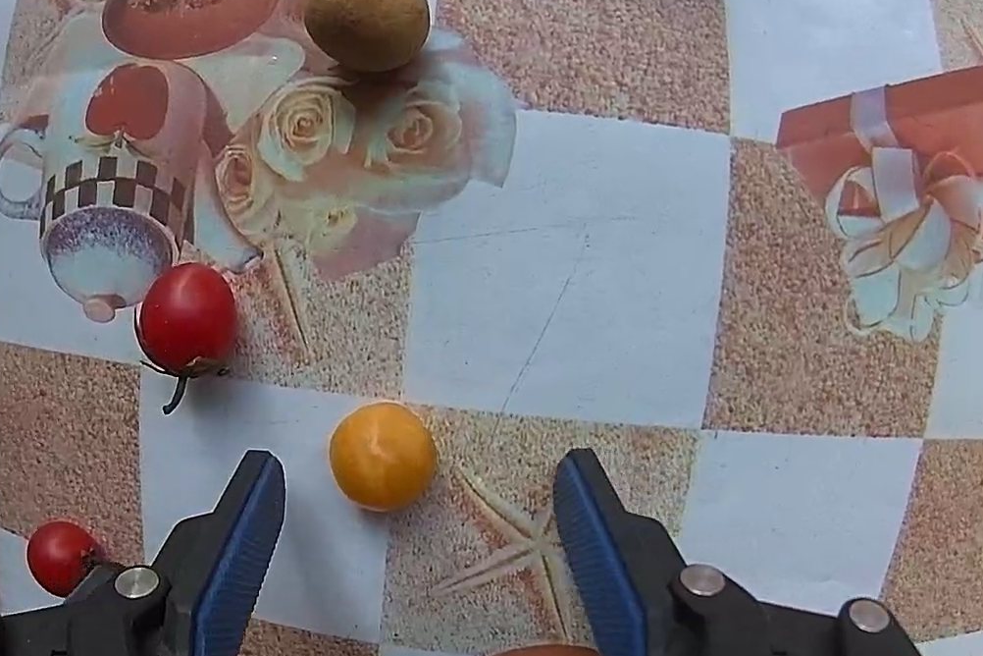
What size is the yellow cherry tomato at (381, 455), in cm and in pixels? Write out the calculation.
Physical span ≈ 2.1 cm
Edge pixels: (358, 408), (407, 505)
Span in pixels = √((407 − 358)² + (505 − 408)²) = 109 px
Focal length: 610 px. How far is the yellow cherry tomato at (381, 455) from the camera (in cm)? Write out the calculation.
Depth = focal length × physical span / span in pixels = 610 × 2.1 / 109 = 11.8 cm
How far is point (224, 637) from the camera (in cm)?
7.6
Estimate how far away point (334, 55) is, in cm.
11.2
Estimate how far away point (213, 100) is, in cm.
13.0
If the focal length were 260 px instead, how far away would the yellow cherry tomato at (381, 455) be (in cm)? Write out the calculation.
Depth = focal length × physical span / span in pixels = 260 × 2.1 / 109 = 5.0 cm
